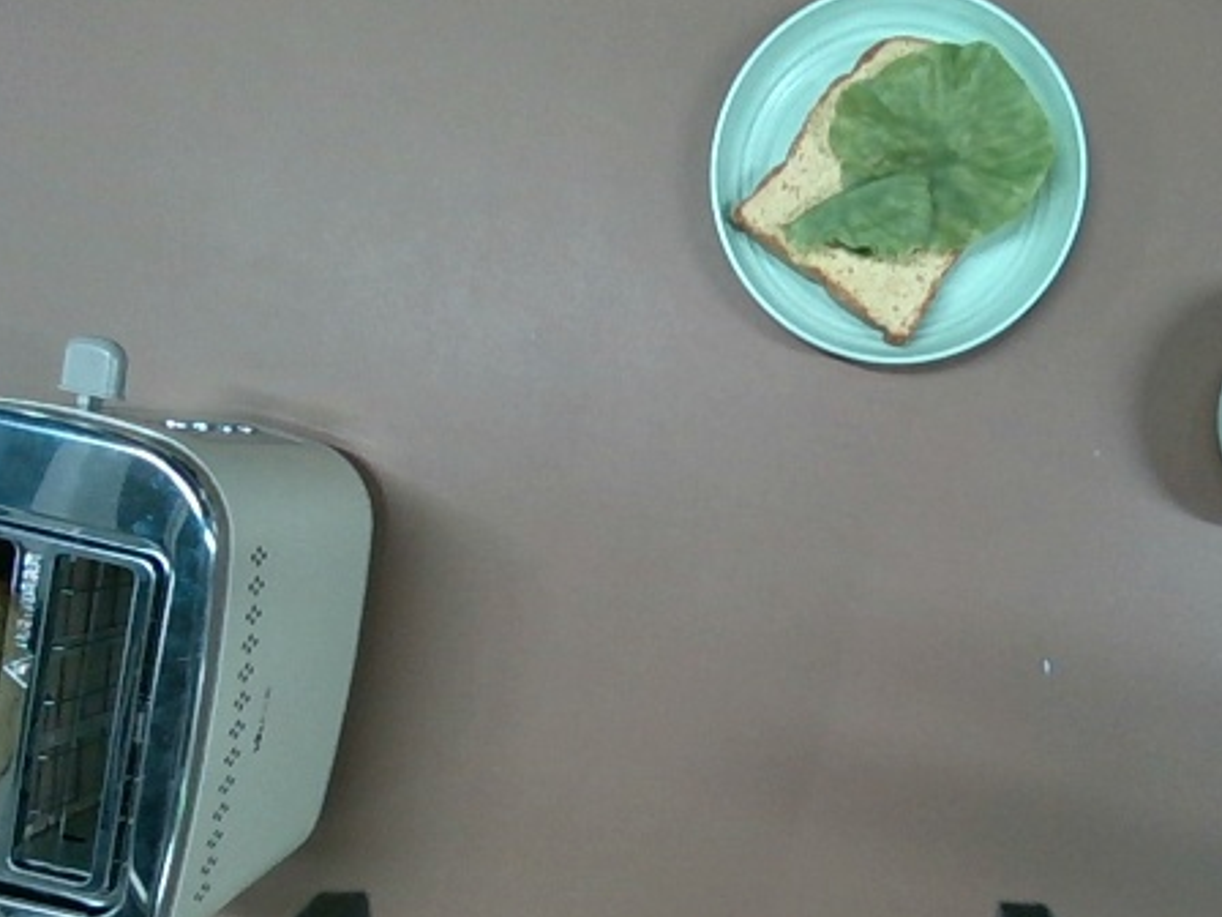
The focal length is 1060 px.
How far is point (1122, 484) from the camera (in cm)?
59.3
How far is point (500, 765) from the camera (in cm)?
61.9
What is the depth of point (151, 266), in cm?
60.1
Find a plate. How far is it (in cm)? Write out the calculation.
Location: (816, 45)
Endpoints: (713, 173), (1086, 173)
Size in pixels = 1086 - 713 = 373 px
Actual size ~ 20.1 cm
Distance = focal length * actual size / size in pixels = 1060 * 20.1 / 373 = 57.1 cm
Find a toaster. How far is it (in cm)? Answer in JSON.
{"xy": [181, 560], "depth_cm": 43.3}
